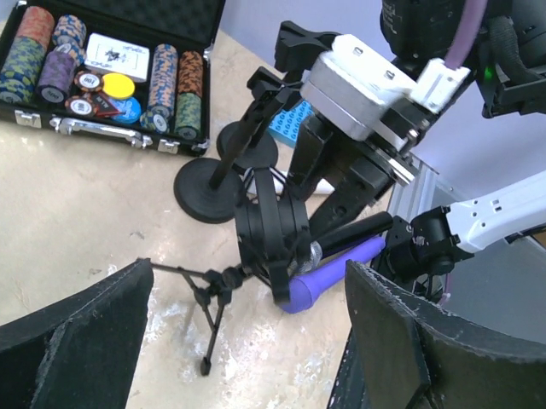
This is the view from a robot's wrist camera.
### Along the approach vector, what's the offset from the TCP to the purple microphone? Use centimeters. Number only.
17.6

### Does the end effector need a leftward or rightward shift to align with the purple microphone?
right

